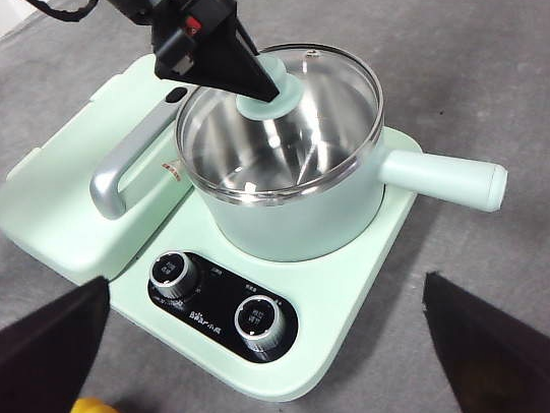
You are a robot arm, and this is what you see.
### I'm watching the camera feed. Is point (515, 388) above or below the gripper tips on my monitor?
below

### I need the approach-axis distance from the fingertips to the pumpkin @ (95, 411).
14.6 cm

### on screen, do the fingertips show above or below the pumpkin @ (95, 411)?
above

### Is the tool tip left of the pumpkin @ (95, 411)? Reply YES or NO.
NO

